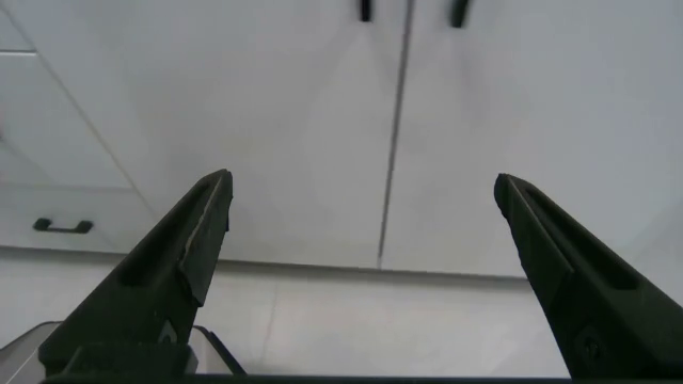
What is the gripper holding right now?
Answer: Nothing that can be seen
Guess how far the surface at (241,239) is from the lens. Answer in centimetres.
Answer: 60.2
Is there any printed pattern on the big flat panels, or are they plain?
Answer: They're plain
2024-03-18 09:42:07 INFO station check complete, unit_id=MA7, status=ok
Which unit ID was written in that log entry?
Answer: MA7
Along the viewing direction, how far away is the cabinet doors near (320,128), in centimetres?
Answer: 42.2
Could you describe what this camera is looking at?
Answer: The view shows pale, plain cabinet fronts with dark handles, standing above a light-coloured floor. Two black gripper fingers reach in from the lower left and lower right, with nothing visible between them. Part of a grey, rounded object with a dark edge shows in the bottom left corner.
